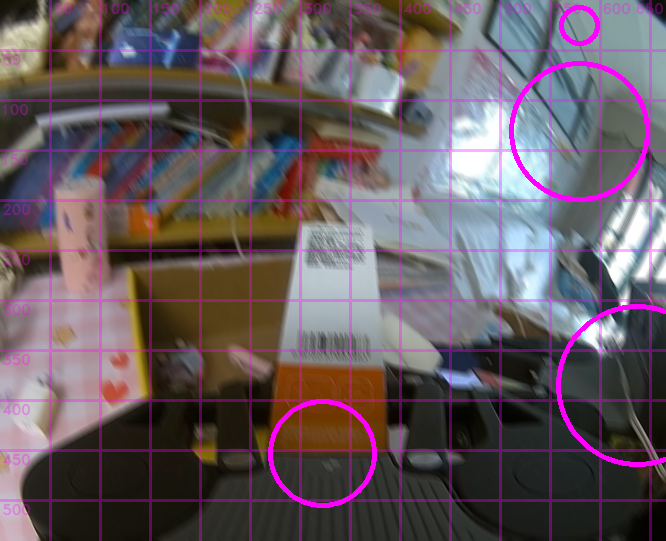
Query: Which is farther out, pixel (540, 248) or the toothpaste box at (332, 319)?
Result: Comparing the toothpaste box at (332, 319) and pixel (540, 248), the more distant object is pixel (540, 248).
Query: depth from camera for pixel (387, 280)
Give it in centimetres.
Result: In camera coordinates, pixel (387, 280) has a depth of 62.8 cm.
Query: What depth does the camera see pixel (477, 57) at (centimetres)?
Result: The camera sees pixel (477, 57) at a depth of 102.2 cm.
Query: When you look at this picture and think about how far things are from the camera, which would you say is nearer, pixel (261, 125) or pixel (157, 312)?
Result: When pixel (261, 125) and pixel (157, 312) are compared by distance to the camera, the closer is pixel (157, 312).
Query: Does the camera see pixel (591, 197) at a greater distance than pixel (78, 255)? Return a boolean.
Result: True
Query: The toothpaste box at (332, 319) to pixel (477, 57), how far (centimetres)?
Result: The distance of the toothpaste box at (332, 319) from pixel (477, 57) is about 143.0 cm.
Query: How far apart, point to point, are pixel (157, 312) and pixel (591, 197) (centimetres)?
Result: Pixel (157, 312) and pixel (591, 197) sit about 403.4 cm from each other.
